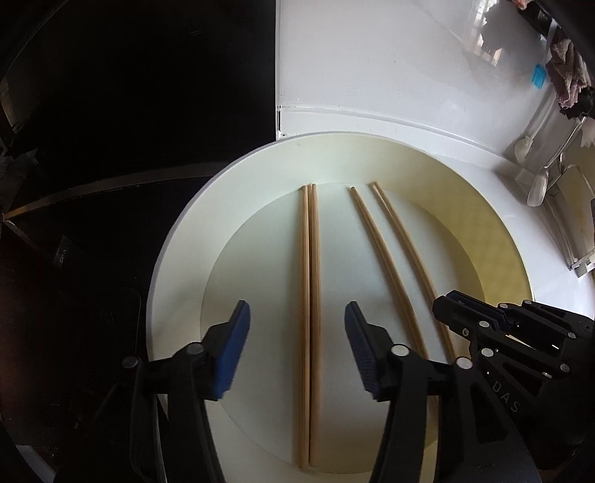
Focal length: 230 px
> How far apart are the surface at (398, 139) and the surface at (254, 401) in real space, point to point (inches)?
About 14.4 in.
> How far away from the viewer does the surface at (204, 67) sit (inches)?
Maybe 5.6 in.
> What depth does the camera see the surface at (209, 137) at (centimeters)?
That's 21.3 cm.
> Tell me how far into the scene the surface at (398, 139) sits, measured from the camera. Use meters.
It's roughly 0.294 m from the lens.
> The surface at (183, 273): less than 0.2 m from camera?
yes
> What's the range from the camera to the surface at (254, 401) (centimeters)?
About 12.8 cm.
